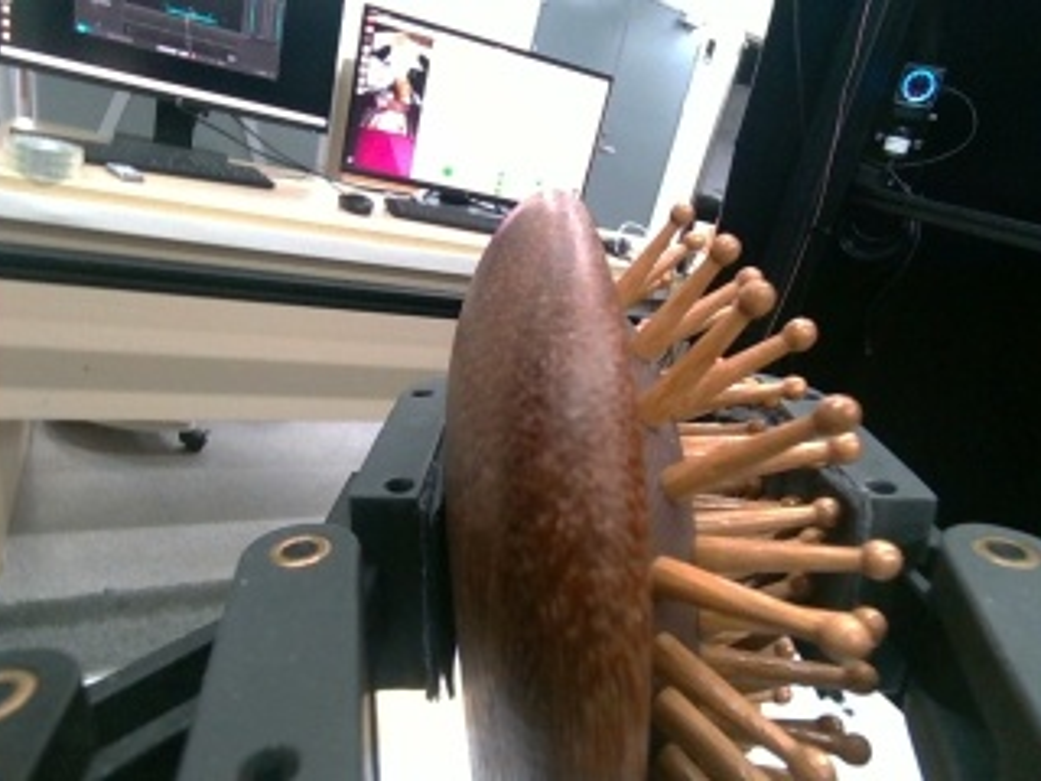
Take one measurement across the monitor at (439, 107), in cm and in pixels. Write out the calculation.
Actual span ≈ 61.1 cm
Edge pixels: (352, 88), (597, 142)
Span in pixels = √((597 - 352)² + (142 - 88)²) = 251 px
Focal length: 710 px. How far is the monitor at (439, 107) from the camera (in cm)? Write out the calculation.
Depth = focal length · actual span / span in pixels = 710 · 61.1 / 251 = 172.8 cm
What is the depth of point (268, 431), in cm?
204.5
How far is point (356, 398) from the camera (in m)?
1.511
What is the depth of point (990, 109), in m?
1.222
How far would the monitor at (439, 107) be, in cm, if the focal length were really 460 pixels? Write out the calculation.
Depth = focal length · actual span / span in pixels = 460 · 61.1 / 251 = 112.0 cm
